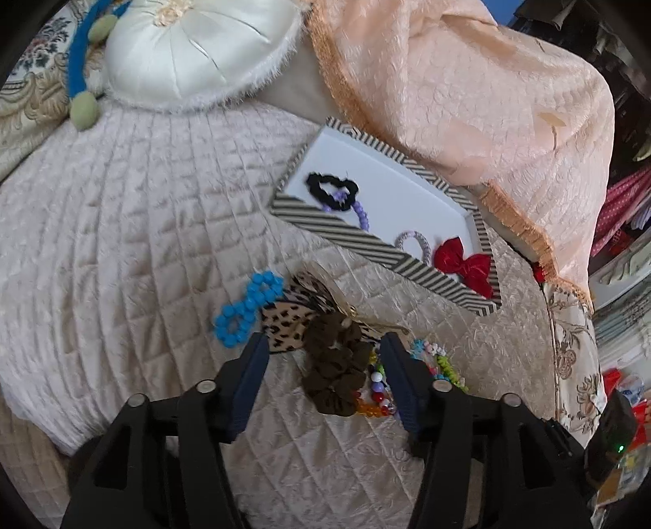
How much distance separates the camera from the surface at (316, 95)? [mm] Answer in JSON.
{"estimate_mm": 408}
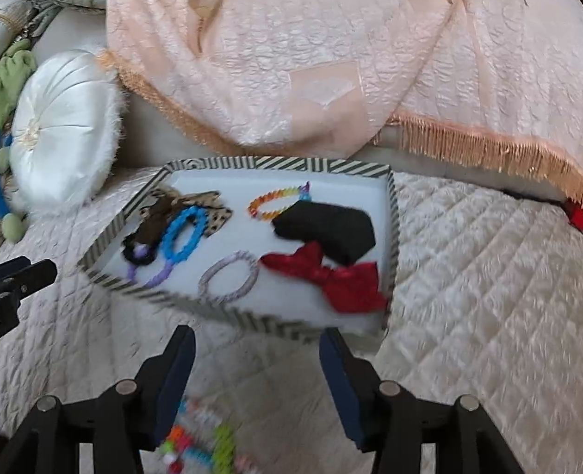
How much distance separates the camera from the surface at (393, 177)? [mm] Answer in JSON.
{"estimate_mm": 311}
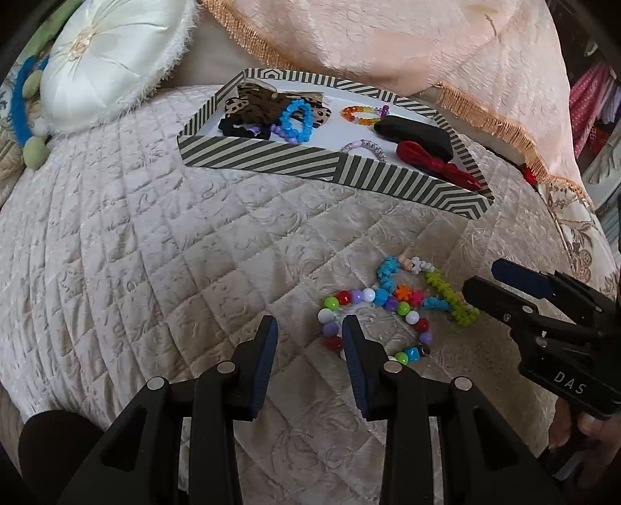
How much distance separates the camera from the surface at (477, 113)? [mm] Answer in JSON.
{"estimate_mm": 317}
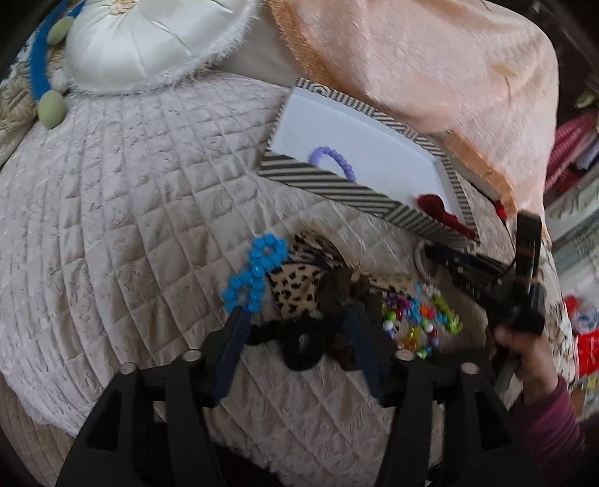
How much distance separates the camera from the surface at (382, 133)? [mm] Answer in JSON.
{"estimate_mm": 368}
